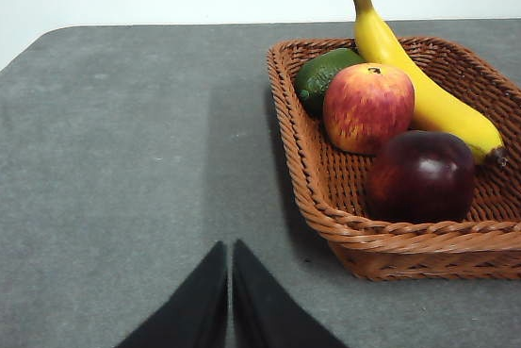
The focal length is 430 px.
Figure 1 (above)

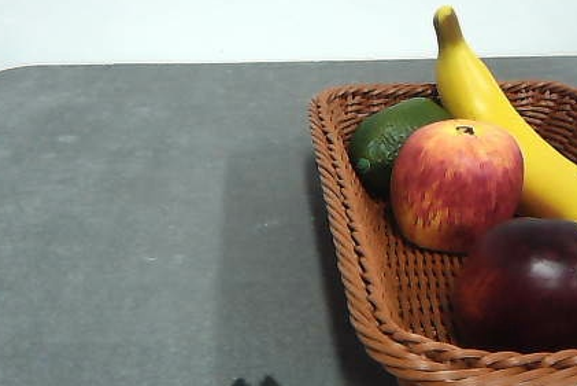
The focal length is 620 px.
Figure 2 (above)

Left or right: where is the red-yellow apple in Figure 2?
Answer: Right.
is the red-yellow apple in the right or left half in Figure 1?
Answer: Right.
